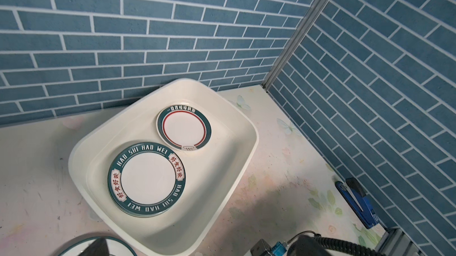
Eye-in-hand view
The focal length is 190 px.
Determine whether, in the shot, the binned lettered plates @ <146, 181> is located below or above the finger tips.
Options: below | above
above

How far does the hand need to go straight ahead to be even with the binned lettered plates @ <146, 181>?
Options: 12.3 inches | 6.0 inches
12.3 inches

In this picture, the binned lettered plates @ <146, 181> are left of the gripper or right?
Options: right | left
left

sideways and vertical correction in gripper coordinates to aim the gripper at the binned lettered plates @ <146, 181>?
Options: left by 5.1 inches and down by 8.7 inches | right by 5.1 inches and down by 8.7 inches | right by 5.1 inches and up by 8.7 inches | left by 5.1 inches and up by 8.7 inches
left by 5.1 inches and down by 8.7 inches

